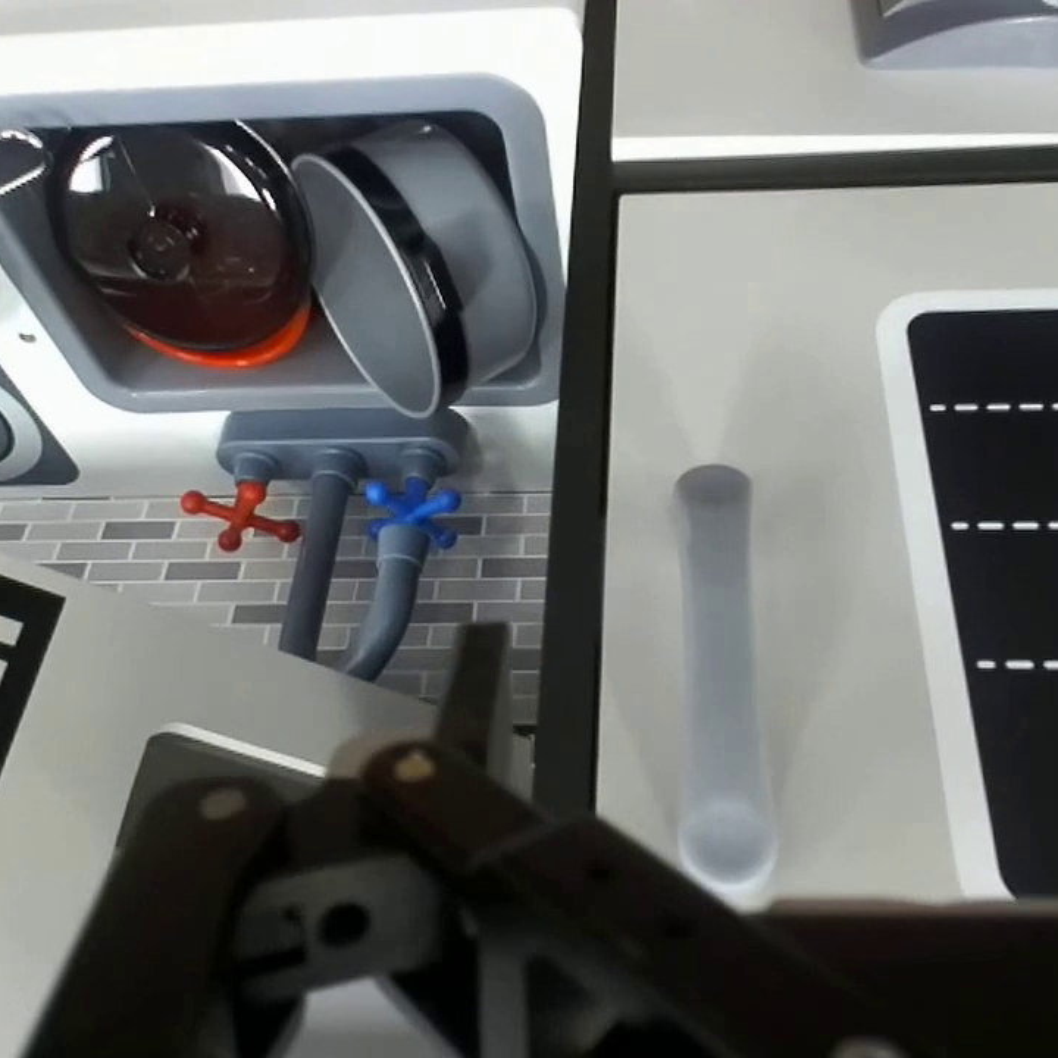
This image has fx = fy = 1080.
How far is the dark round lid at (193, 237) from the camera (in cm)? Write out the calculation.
Real size ≈ 10.9 cm
Edge pixels: (67, 248), (307, 228)
Size in the image = √((307 − 67)² + (248 − 228)²) = 241 px
Depth = focal length × real size / size in the image = 1080 × 10.9 / 241 = 48.8 cm
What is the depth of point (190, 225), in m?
0.483
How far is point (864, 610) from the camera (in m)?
0.255
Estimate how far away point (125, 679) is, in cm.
30.7
